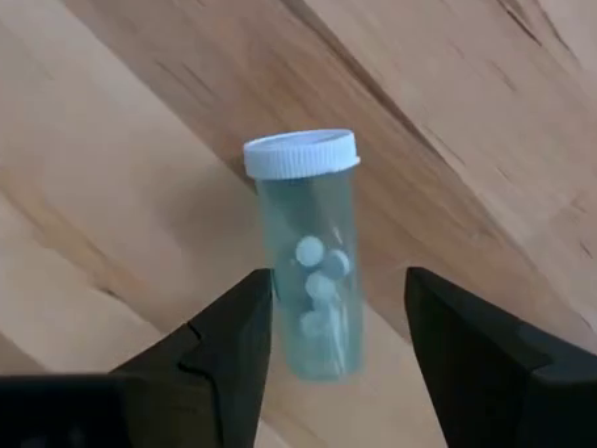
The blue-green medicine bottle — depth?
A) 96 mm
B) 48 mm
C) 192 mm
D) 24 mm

A

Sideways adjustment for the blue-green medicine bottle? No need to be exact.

left 11 mm

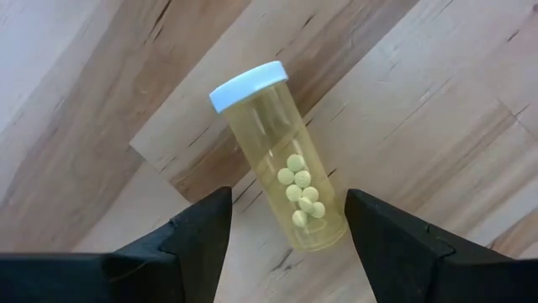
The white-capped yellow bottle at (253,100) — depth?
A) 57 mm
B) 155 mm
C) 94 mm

C

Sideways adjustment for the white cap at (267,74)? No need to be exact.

left 11 mm

